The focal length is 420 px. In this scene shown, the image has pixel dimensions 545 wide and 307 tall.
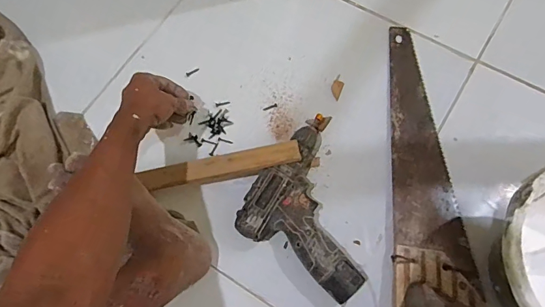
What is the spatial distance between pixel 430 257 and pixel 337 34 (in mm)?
388

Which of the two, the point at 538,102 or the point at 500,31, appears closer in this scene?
the point at 538,102

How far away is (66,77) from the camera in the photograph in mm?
754

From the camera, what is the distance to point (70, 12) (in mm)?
1054

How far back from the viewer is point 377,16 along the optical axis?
717 millimetres

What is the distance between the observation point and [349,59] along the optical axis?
0.688 meters

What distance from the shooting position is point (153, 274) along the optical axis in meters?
0.463

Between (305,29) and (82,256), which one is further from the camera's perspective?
(305,29)

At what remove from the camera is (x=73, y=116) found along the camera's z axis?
0.666 metres

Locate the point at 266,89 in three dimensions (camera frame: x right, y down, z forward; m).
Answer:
(-0.010, -0.105, 0.679)

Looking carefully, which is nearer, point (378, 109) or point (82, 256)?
point (82, 256)

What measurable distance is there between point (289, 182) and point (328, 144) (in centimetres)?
10.7

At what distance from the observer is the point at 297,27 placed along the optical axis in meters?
0.719

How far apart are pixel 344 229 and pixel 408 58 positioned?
0.301m

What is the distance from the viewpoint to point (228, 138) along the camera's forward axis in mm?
653

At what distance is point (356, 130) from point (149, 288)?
1.229 ft

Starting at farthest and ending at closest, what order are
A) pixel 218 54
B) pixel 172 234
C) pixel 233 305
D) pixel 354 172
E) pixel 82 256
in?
pixel 218 54
pixel 354 172
pixel 233 305
pixel 172 234
pixel 82 256

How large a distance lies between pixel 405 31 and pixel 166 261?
524 millimetres

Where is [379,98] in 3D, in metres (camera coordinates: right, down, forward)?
(0.169, -0.086, 0.659)

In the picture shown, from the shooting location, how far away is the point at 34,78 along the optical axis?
2.214 feet

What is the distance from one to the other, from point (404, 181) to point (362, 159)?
0.068m

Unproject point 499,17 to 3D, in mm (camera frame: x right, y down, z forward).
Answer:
(381, -228, 701)

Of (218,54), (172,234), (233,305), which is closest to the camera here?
(172,234)
